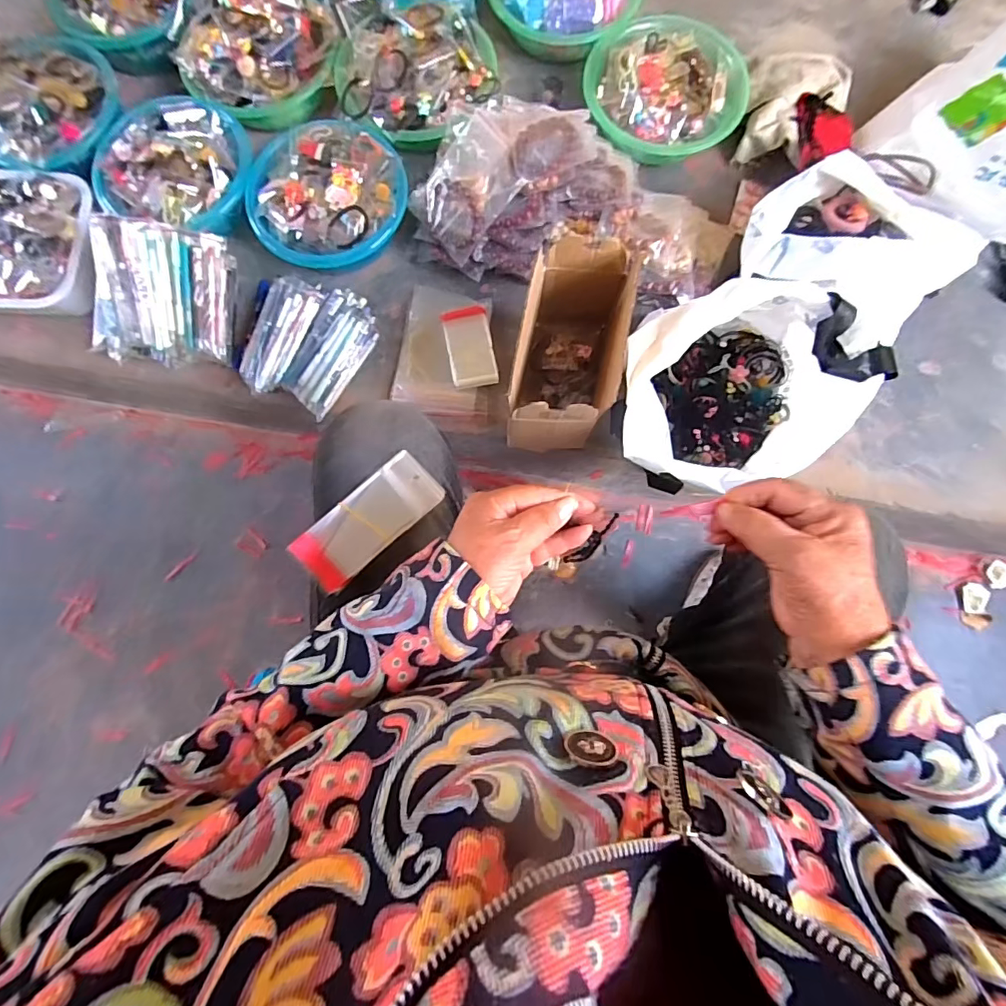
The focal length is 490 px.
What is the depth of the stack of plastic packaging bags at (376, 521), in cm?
40.1
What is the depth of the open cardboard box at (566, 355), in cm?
62.3
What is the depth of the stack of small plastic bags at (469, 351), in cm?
71.2
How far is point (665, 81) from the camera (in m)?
0.714
